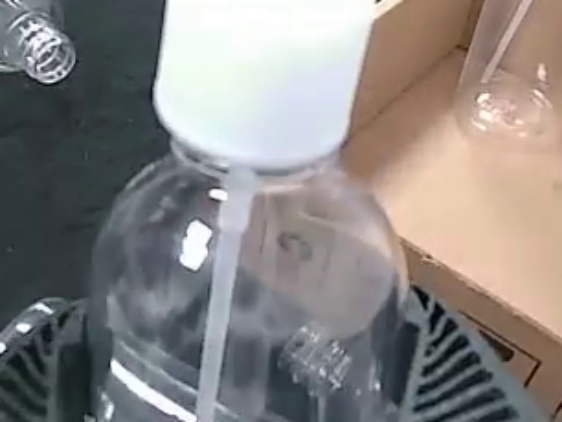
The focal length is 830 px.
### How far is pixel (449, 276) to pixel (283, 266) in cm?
11.8 centimetres.

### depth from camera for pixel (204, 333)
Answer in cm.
10.0 centimetres.

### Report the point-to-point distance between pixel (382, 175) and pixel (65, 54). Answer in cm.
12.2 centimetres.

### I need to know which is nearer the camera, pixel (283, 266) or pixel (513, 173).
Pixel (283, 266).

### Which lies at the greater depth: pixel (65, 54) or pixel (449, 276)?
Pixel (65, 54).

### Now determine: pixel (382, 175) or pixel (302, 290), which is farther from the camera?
Pixel (382, 175).

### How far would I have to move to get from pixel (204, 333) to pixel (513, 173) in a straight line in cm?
21.8 centimetres.

